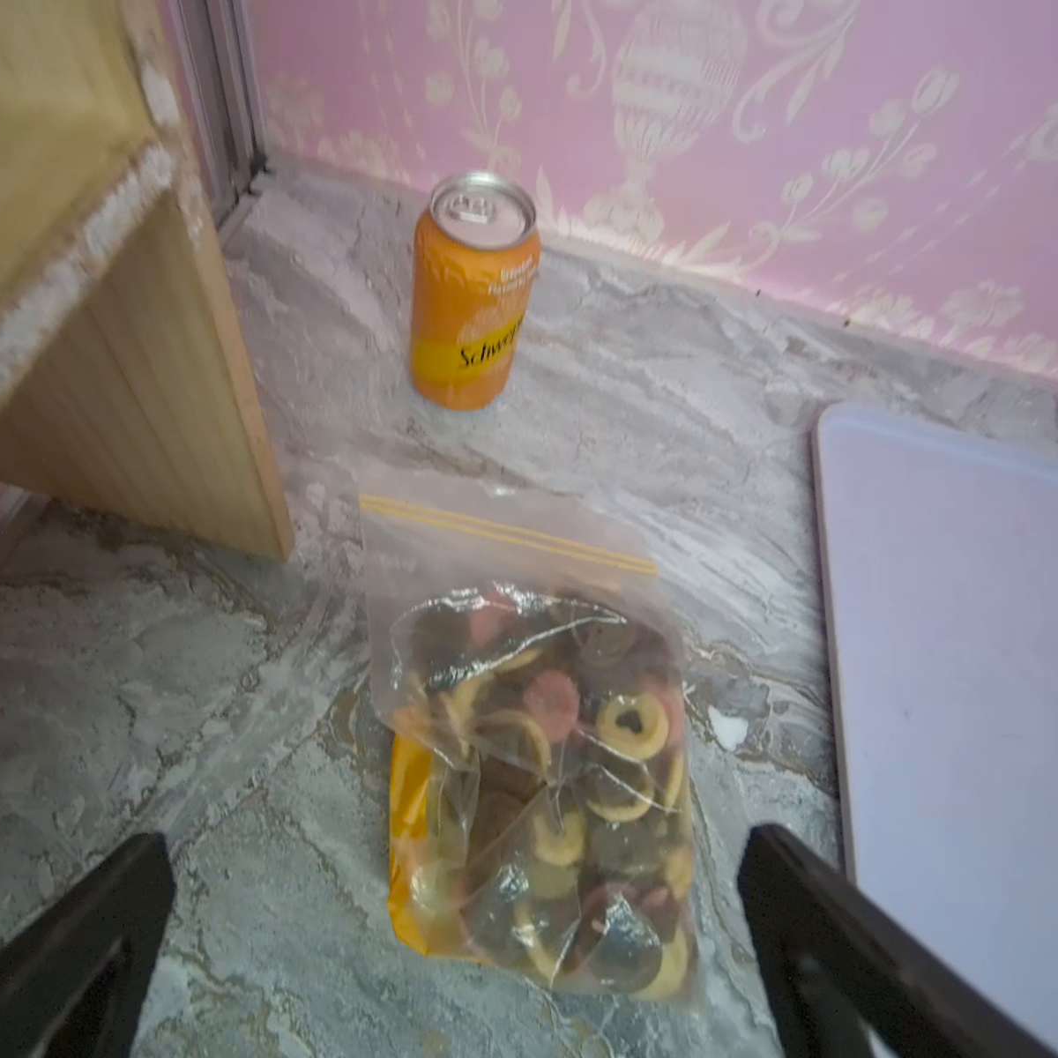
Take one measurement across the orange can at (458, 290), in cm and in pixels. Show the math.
Actual span: about 6.0 cm
Opposite edges: (413, 289), (529, 293)
Apparent span = sqrt((529 - 413)^2 + (293 - 289)^2) = 116 px
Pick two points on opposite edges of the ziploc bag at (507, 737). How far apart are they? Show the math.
Actual span: about 12.8 cm
Opposite edges: (395, 745), (684, 725)
Apparent span = sqrt((684 - 395)^2 + (745 - 725)^2) = 290 px
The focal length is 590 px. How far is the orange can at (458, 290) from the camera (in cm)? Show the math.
Distance from the camera = focal length * actual span / apparent span = 590 * 6.0 / 116 = 30.5 cm
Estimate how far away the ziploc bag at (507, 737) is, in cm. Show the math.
Distance from the camera = focal length * actual span / apparent span = 590 * 12.8 / 290 = 26.0 cm
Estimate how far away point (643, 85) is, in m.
0.400
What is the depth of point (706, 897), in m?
0.269
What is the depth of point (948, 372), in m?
0.449
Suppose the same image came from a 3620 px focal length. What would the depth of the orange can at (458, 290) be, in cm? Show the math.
Distance from the camera = focal length * actual span / apparent span = 3620 * 6.0 / 116 = 187.2 cm
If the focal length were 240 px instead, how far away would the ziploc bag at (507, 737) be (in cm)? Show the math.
Distance from the camera = focal length * actual span / apparent span = 240 * 12.8 / 290 = 10.6 cm
